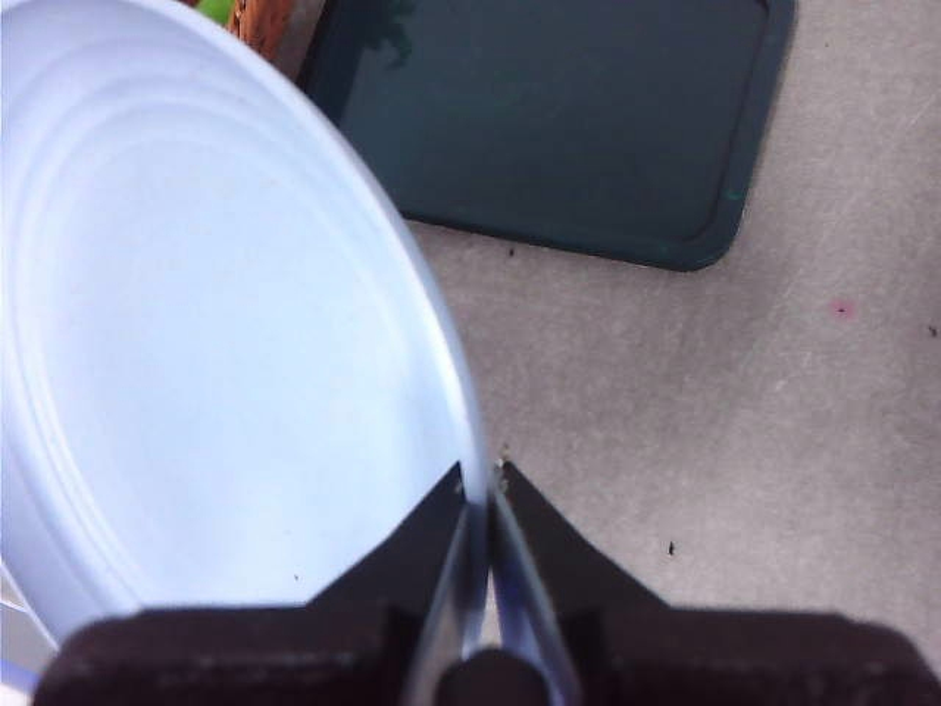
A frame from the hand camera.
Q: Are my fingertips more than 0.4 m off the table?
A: Nope
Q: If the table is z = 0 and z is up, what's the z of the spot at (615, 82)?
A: About 0.000 m
